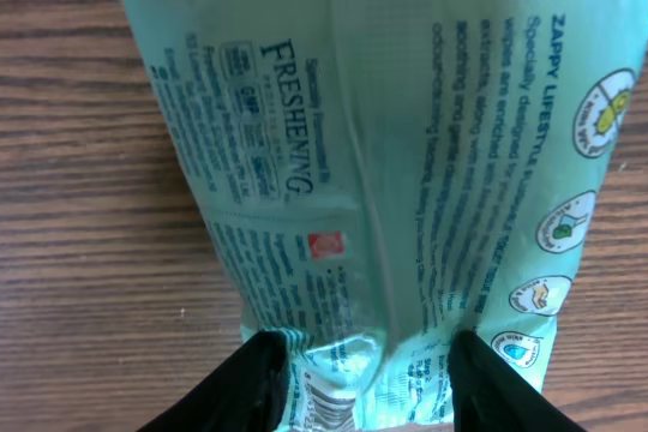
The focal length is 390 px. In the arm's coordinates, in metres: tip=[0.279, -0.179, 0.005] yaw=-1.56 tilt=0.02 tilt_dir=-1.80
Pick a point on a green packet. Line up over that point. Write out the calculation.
Green packet: pixel (394, 126)
Spot straight below the gripper: (352, 354)
Offset right in the image ≈ 0.007 m
Offset up in the image ≈ 0.058 m
Image right, in the arm's axes = (cos(yaw), sin(yaw)) = (cos(-1.56), sin(-1.56)) = (0.011, -1.000)
Image up, in the arm's axes = (-sin(yaw), cos(yaw)) = (1.000, 0.011)
Move = offset right × image right + offset up × image up = 0.007 × (0.011, -1.000) + 0.058 × (1.000, 0.011) = (0.058, -0.006) m
New position = tip + move = (0.279, -0.179) + (0.058, -0.006) = (0.337, -0.185) m
Distance to move = √(0.058² + (-0.006)²) = 0.058 m
Lined up already (within 0.02 m)? 0.058 ≥ 0.02, so no
